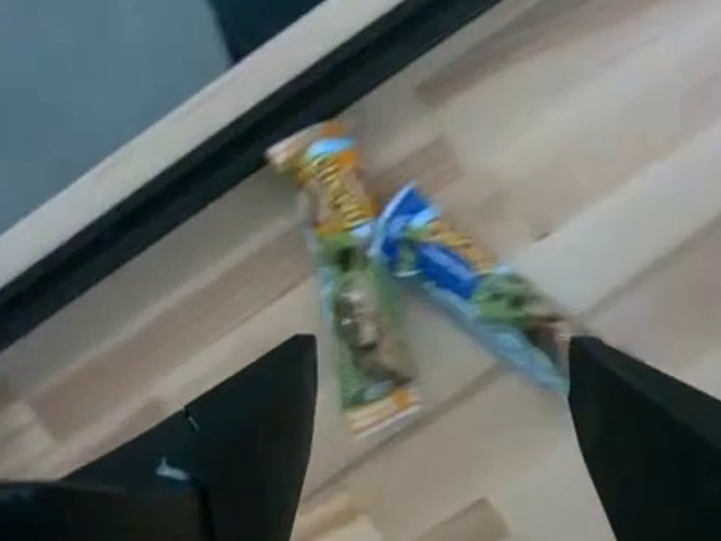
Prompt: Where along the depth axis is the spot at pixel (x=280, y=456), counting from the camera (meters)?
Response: 0.085m.

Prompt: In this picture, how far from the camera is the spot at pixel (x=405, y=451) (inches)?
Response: 10.8in.

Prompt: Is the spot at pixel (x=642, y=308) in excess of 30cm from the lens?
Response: No.

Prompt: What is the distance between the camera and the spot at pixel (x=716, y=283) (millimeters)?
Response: 255mm.

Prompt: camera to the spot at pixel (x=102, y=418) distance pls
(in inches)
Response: 11.2in.

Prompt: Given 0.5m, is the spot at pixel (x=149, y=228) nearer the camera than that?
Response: Yes.

